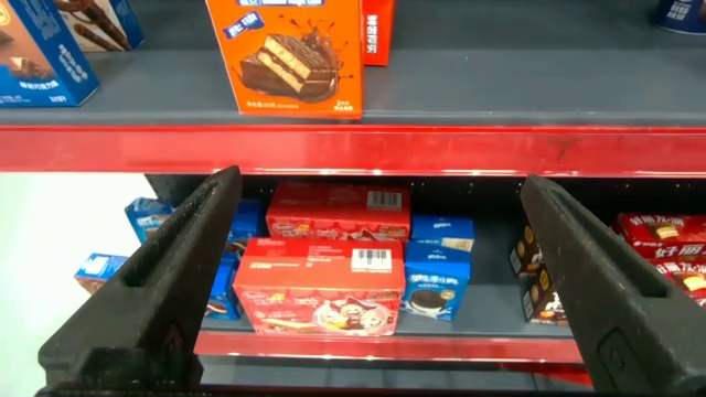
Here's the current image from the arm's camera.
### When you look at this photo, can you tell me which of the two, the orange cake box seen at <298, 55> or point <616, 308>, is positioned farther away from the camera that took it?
The orange cake box seen at <298, 55>

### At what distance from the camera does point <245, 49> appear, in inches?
~10 in

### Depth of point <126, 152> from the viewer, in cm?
~31 cm

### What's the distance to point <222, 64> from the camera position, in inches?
~14 in

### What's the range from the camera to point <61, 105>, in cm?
~32 cm

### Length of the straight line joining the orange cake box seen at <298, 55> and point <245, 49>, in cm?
~4 cm

